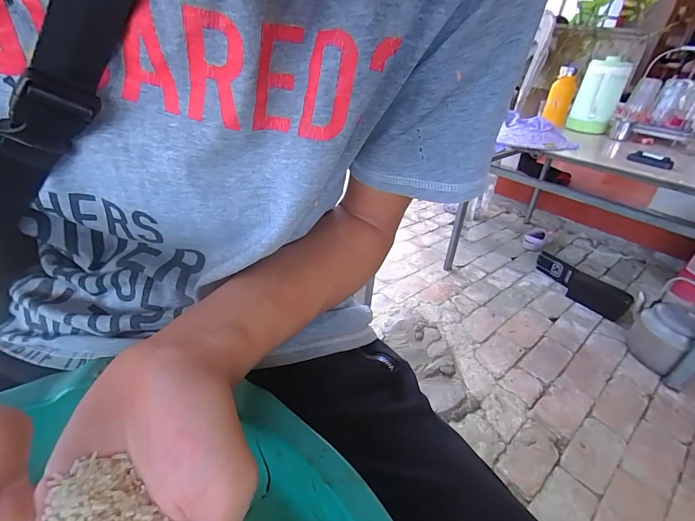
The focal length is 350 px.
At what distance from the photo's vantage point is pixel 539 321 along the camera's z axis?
48.95 inches

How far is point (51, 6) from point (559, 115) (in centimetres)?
153.8

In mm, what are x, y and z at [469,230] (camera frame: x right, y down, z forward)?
(626, -152, 1804)

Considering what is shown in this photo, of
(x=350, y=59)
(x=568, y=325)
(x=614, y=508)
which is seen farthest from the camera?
(x=568, y=325)

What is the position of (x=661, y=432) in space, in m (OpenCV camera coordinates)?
(0.815, 0.445, 0.910)

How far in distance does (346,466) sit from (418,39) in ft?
0.783

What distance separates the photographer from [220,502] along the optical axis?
0.144m

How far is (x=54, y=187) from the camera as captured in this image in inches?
8.75

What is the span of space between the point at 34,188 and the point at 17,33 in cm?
9.3

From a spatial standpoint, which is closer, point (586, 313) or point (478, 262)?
point (586, 313)

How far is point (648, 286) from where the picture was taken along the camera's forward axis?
1.445 metres

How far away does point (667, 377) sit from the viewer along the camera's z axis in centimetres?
101.4

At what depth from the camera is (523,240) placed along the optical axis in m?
1.763

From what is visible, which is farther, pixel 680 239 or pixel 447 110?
pixel 680 239

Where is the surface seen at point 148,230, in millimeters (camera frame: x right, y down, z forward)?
(-139, -21, 246)

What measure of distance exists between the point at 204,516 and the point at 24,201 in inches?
8.77

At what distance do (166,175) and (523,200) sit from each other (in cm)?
216.8

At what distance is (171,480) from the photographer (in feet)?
0.476

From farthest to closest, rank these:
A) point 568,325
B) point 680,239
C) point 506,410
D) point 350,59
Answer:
point 680,239 → point 568,325 → point 506,410 → point 350,59

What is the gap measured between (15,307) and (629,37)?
7.453 ft

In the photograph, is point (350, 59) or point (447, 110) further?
point (447, 110)

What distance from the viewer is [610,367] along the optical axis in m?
1.080

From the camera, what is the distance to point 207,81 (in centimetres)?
18.5
